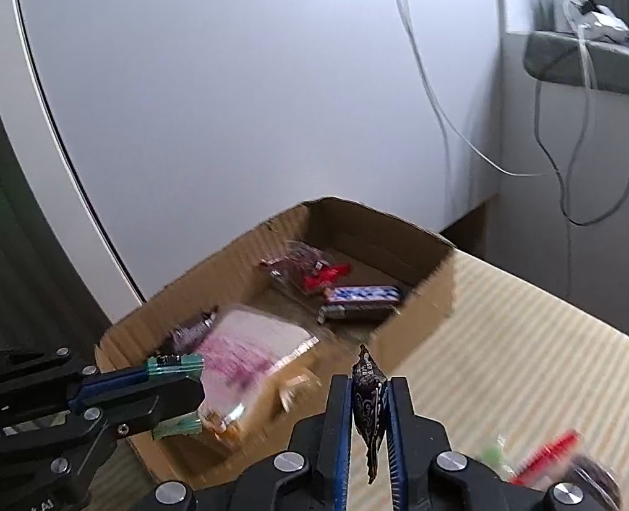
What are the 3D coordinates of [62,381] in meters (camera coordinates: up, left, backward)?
(-0.053, 0.118, -0.141)

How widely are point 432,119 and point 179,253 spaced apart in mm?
379

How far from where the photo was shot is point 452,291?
286 mm

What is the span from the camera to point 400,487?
0.225 feet

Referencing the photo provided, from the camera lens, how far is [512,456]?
192 millimetres

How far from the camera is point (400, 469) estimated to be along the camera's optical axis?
73 mm

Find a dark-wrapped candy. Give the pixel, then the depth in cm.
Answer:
(367, 396), 10.8 cm

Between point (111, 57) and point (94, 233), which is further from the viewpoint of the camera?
point (94, 233)

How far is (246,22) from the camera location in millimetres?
312

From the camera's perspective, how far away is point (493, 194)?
67.3 cm

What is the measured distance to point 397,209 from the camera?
0.54 metres

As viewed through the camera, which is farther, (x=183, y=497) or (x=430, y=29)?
(x=430, y=29)

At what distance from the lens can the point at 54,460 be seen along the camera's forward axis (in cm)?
9.2

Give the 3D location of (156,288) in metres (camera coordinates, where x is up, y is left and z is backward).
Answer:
(-0.031, 0.165, -0.372)

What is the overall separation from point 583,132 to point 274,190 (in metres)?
0.47

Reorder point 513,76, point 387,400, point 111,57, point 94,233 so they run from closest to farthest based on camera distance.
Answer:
point 387,400
point 111,57
point 94,233
point 513,76

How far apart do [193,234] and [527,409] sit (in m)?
0.34

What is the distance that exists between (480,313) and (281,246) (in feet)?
0.65
